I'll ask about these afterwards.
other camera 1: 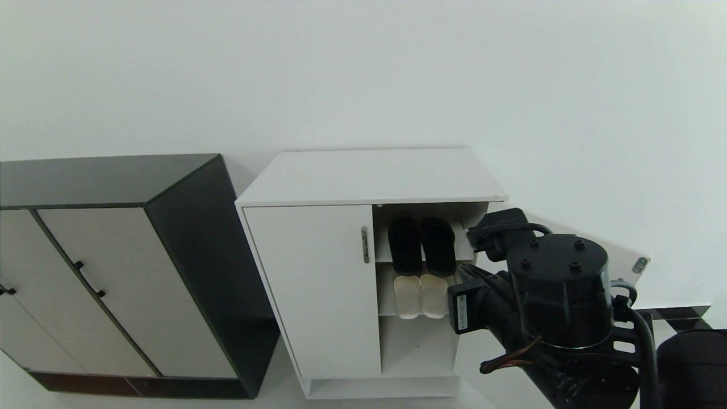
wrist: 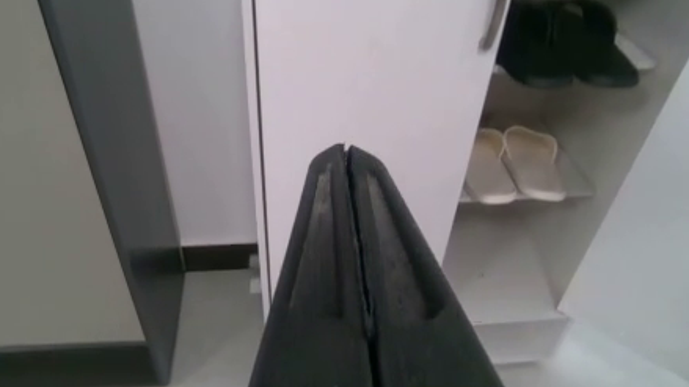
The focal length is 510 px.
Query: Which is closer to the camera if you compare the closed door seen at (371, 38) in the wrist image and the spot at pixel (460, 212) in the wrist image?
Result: The closed door seen at (371, 38) in the wrist image.
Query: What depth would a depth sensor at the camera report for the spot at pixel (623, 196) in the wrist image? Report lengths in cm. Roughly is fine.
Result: 62 cm.
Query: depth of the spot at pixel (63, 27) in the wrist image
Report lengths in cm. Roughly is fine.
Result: 41 cm.
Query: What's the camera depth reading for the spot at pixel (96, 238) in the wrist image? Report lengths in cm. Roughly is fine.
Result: 55 cm.
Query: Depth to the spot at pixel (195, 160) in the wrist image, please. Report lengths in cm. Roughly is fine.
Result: 79 cm.
